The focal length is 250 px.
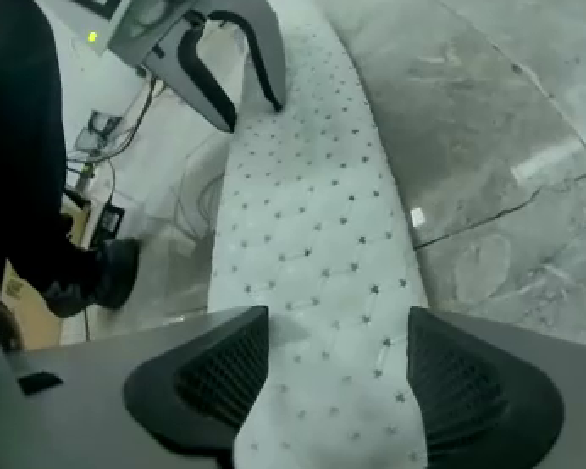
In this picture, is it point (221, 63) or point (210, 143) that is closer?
point (210, 143)

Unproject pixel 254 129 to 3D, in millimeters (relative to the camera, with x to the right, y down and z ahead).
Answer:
(-34, -87, 202)

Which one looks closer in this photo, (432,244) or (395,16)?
(432,244)

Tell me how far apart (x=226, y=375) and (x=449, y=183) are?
0.139 m

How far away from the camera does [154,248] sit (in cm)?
36.9

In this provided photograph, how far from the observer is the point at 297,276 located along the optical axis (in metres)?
0.143

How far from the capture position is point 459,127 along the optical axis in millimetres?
127

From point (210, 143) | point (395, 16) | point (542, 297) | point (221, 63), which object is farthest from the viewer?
point (221, 63)

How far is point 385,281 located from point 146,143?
0.776m

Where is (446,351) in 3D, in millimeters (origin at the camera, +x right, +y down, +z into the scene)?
(44, 37, 67)

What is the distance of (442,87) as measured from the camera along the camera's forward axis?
0.139 metres

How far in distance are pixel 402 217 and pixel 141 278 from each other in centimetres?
38.5

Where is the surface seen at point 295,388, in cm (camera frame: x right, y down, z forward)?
(-0.1, 7.2, 11.4)

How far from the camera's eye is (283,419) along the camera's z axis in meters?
0.115

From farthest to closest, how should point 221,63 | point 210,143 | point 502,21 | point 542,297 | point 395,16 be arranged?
point 221,63
point 210,143
point 395,16
point 502,21
point 542,297

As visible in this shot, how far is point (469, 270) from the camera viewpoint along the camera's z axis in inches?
4.33

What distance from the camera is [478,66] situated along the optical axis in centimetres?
12.3

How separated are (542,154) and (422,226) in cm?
7.9

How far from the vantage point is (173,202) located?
37.2 centimetres

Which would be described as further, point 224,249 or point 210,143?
point 210,143

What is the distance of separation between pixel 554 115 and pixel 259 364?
0.195 metres

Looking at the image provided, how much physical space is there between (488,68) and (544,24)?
65mm

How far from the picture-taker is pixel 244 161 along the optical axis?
19.2 cm
